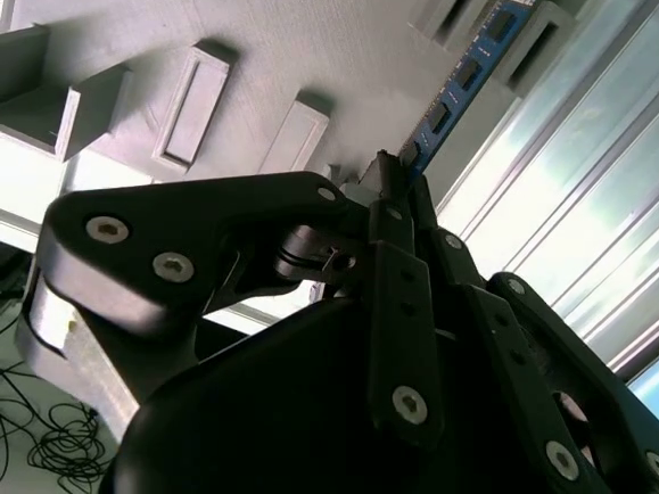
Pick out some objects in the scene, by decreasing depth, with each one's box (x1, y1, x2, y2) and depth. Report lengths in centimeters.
1. black cable: [0, 361, 109, 494], 146.3 cm
2. gray open box: [153, 41, 237, 173], 19.3 cm
3. gray open box: [0, 26, 127, 162], 18.9 cm

